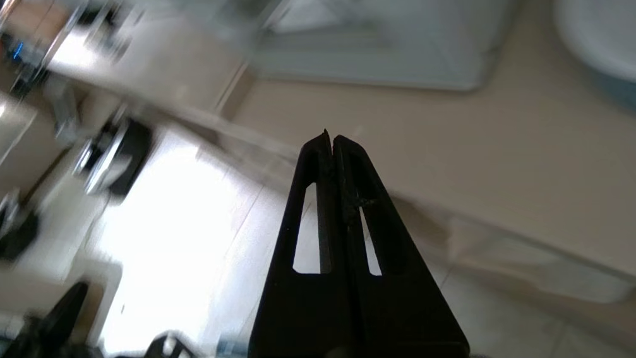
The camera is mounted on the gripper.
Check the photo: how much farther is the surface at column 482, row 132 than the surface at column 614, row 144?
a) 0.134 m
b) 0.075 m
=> b) 0.075 m
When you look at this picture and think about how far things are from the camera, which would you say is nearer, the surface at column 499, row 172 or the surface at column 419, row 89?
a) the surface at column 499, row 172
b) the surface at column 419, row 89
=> a) the surface at column 499, row 172
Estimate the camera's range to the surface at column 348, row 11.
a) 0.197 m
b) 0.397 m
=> b) 0.397 m
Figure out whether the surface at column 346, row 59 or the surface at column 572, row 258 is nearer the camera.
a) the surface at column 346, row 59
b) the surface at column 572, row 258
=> b) the surface at column 572, row 258
